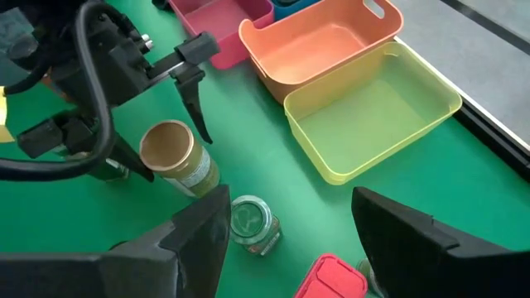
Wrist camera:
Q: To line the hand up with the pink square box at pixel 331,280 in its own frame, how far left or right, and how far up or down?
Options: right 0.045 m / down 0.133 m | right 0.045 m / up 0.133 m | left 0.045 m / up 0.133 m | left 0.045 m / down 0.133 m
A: right 0.045 m / down 0.133 m
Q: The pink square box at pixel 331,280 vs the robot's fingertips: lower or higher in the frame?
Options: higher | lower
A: lower
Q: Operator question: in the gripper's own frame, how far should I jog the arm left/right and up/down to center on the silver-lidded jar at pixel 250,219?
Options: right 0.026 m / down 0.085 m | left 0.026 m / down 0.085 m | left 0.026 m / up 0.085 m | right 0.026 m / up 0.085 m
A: left 0.026 m / down 0.085 m
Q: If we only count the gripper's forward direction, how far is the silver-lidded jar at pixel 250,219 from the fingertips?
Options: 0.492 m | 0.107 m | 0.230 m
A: 0.107 m
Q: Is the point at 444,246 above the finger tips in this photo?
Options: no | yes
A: no
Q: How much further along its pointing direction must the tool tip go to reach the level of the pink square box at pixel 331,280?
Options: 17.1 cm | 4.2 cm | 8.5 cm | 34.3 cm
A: 8.5 cm
